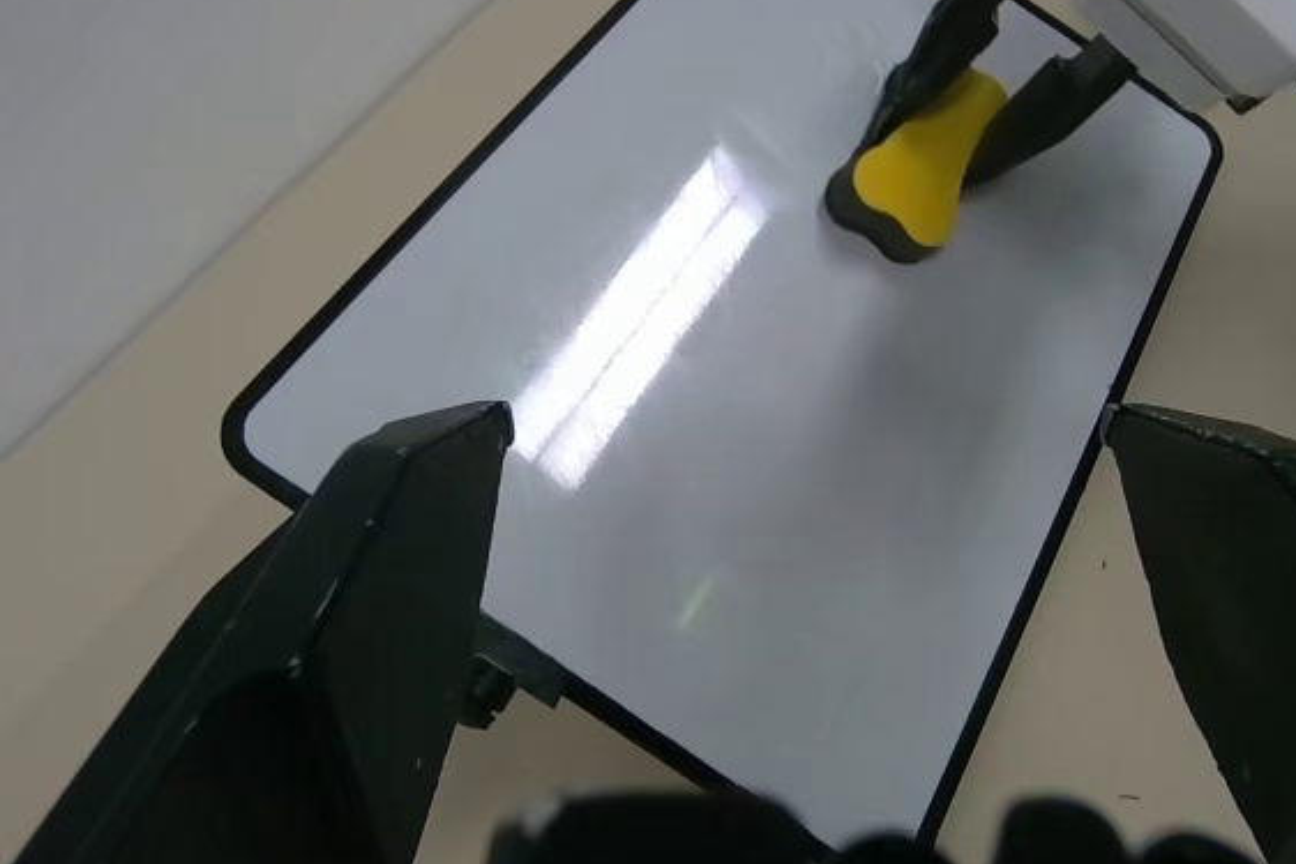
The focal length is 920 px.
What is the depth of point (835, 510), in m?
0.25
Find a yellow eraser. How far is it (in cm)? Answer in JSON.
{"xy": [923, 180], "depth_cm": 26.8}
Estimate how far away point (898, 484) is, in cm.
25.2
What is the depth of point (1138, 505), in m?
0.10
